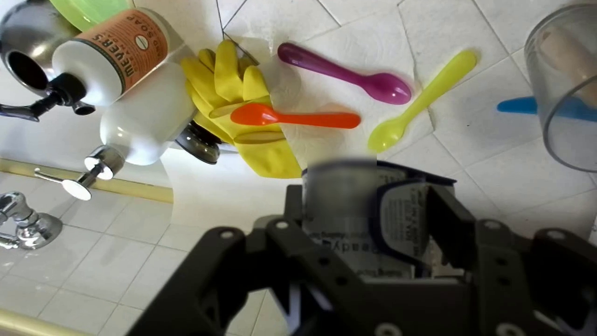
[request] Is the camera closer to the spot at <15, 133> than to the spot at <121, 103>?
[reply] Nope
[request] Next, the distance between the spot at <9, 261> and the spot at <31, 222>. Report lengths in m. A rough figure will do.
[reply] Taking depth into account, the spot at <9, 261> and the spot at <31, 222> are 0.08 meters apart.
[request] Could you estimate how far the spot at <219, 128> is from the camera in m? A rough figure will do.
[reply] The camera is separated from the spot at <219, 128> by 0.45 meters.
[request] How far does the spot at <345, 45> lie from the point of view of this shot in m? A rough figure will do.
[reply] The depth at the spot at <345, 45> is 0.37 meters.
